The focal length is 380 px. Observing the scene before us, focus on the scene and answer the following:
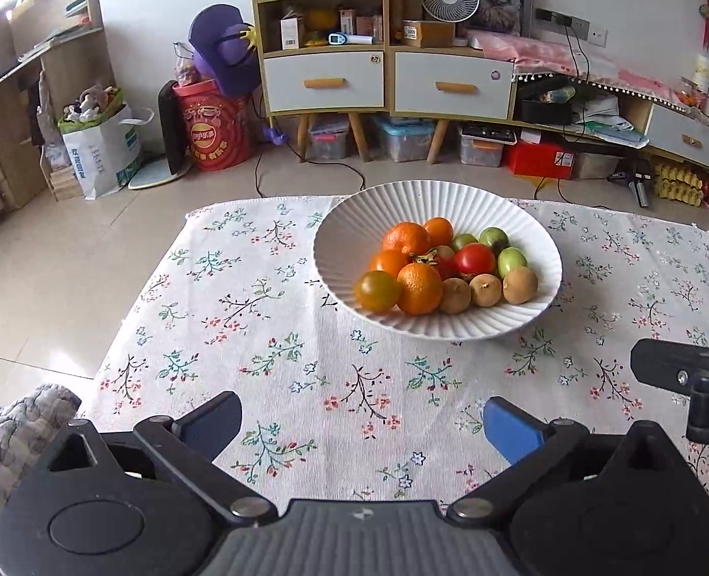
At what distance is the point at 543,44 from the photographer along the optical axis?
910 mm

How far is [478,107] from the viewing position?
1.02 metres

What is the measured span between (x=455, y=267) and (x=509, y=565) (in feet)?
0.84

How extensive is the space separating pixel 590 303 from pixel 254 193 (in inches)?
40.10

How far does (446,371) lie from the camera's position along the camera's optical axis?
0.863ft

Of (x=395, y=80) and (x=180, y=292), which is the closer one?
(x=180, y=292)

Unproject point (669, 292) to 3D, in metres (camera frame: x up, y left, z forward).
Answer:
(0.002, -0.345, 0.309)

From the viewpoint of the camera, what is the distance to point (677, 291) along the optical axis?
30.8 centimetres

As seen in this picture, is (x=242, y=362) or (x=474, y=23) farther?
(x=474, y=23)

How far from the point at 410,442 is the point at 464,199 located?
0.807 feet

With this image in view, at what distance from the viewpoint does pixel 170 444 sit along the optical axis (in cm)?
7.8

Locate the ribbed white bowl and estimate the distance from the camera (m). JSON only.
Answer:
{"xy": [354, 217], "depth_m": 0.346}

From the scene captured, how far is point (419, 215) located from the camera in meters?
0.36

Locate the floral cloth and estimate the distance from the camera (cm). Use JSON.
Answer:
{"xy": [222, 318], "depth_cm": 31.1}

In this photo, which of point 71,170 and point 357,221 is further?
point 71,170

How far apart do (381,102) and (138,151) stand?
997 mm

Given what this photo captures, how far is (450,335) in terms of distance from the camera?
232 millimetres

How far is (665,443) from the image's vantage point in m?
0.07

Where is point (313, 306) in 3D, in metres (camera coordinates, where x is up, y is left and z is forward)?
(-0.015, 0.034, 0.314)
